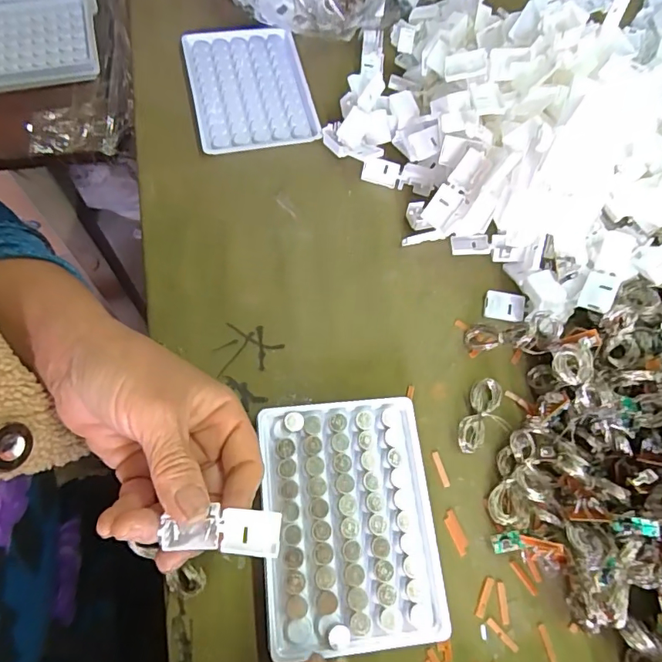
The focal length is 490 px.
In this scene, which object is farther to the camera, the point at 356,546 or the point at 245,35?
the point at 245,35

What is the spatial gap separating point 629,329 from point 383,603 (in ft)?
0.711

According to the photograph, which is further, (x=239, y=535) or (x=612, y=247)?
(x=612, y=247)

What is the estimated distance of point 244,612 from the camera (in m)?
0.267

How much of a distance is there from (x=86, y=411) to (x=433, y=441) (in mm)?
201

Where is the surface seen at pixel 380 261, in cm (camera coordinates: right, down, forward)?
(3.6, -5.0, 35.2)

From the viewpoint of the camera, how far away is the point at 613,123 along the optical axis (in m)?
0.324

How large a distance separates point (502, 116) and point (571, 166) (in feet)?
0.183

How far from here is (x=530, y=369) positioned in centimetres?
32.7

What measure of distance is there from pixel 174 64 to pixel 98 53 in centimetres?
10.3

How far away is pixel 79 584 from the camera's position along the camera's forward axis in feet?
1.087

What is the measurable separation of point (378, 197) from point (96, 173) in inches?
34.54

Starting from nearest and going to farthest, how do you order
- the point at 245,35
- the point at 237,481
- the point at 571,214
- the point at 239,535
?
the point at 239,535
the point at 237,481
the point at 571,214
the point at 245,35

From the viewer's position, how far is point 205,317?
1.068 ft

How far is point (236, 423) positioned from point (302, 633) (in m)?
0.113

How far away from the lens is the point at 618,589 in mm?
245

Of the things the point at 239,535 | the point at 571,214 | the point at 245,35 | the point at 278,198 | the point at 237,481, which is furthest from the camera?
the point at 245,35

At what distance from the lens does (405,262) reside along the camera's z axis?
1.163 ft

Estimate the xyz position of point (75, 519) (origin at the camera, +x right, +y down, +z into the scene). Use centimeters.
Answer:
(-17.9, 13.2, 34.1)

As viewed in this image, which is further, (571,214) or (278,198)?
(278,198)

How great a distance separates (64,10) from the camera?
453 millimetres

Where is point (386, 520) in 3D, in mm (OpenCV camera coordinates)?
(31, 106, 271)

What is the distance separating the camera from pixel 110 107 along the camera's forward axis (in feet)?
1.432
